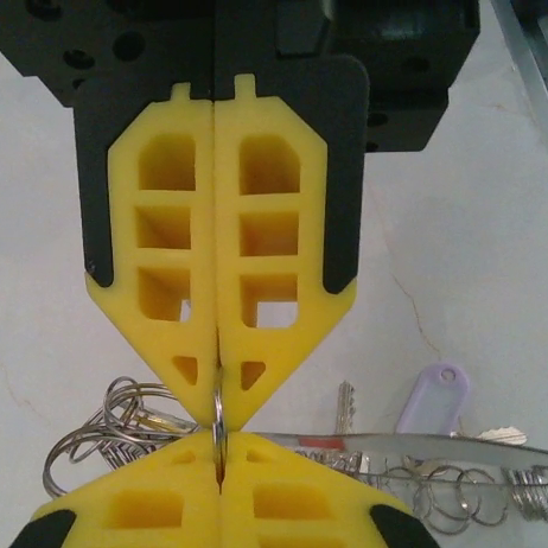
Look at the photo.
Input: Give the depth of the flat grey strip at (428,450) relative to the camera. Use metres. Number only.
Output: 0.212
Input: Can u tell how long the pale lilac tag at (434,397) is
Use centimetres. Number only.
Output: 3.6
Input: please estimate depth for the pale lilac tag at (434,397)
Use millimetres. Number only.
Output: 223
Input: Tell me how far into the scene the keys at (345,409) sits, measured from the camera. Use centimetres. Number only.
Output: 23.9
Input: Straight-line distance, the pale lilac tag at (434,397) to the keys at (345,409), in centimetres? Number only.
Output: 4.3
